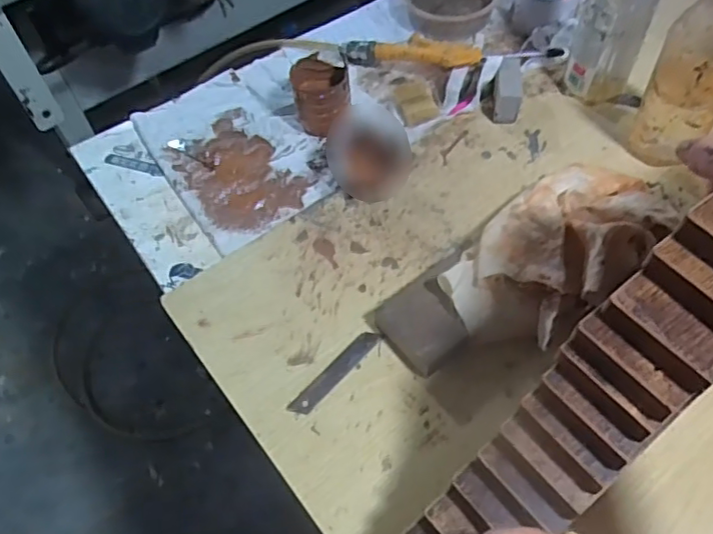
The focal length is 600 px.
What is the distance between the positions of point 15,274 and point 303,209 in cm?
136.9

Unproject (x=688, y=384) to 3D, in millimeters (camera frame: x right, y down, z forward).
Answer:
(159, 56, 286)

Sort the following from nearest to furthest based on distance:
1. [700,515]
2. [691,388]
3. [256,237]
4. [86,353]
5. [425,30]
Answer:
1. [691,388]
2. [700,515]
3. [256,237]
4. [425,30]
5. [86,353]

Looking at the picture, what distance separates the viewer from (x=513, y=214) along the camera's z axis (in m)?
0.526

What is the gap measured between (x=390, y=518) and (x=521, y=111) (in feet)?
1.519

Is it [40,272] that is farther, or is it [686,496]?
[40,272]

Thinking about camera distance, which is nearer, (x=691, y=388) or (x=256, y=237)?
(x=691, y=388)

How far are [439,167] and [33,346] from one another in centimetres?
130.7

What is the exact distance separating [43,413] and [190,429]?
373 millimetres

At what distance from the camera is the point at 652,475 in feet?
1.489

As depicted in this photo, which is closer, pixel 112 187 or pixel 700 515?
pixel 700 515

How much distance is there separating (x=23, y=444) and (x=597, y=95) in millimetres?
1391

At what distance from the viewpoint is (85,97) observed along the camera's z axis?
150.0cm

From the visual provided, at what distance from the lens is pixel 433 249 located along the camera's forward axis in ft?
1.885

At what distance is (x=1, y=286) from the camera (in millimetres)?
1636

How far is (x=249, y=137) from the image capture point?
68.5 cm

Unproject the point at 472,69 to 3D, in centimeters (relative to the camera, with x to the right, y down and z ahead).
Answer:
(13.5, -23.1, 69.8)

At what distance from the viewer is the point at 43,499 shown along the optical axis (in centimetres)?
130.7

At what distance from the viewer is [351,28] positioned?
0.825 m

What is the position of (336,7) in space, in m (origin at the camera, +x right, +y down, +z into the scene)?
(-0.069, -0.913, 2.098)

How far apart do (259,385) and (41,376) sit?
1.205 metres

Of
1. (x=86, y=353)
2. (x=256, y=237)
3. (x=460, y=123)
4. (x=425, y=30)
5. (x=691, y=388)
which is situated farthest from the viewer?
(x=86, y=353)

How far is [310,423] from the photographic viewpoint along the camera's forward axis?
48.1 centimetres
